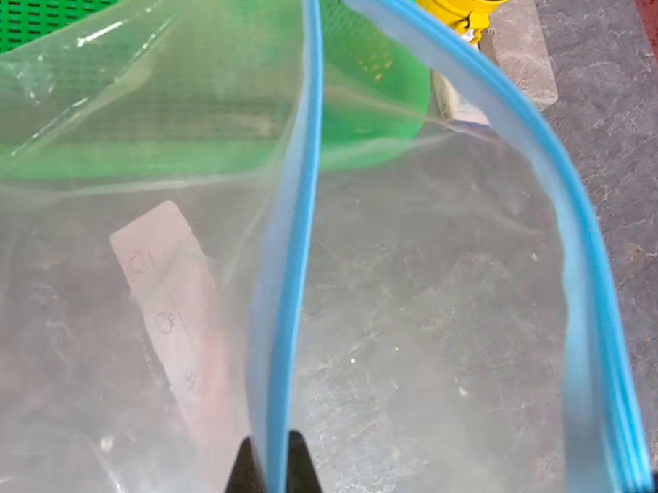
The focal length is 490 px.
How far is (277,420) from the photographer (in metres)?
0.086

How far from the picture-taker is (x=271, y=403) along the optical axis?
0.087m

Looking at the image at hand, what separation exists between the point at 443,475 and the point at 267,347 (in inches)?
13.23

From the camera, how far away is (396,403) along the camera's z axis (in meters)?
0.380

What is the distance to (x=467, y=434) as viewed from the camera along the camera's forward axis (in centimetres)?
40.3

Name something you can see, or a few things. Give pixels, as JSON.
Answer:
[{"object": "empty zipper bag", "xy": [48, 324]}]

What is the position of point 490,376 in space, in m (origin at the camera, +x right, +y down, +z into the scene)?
(0.126, 0.093, 0.422)

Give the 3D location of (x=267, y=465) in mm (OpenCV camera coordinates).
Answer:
(-11, 33, 84)

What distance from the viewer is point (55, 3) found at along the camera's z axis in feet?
0.993

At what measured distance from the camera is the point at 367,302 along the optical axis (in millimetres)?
380

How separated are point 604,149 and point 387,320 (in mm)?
321

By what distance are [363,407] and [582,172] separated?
0.324m

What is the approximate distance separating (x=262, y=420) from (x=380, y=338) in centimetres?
29.8

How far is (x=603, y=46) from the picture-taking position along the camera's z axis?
1.875ft

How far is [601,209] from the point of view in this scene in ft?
1.699
